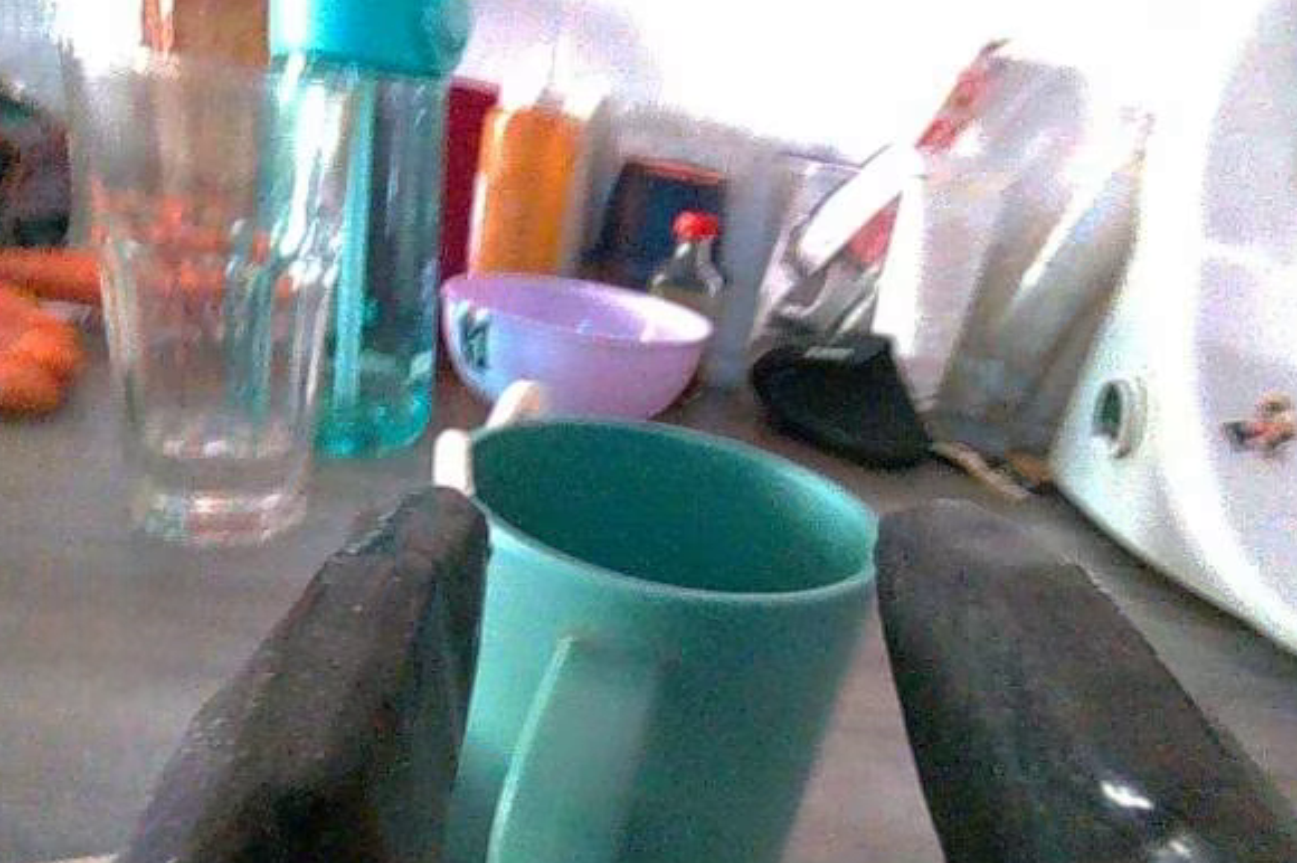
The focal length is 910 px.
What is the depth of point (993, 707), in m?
0.069
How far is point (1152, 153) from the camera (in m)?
0.402
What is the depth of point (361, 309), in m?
0.360
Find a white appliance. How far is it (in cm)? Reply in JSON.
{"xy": [1215, 329], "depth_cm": 35.8}
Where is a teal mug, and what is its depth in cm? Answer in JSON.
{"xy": [618, 707], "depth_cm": 12.9}
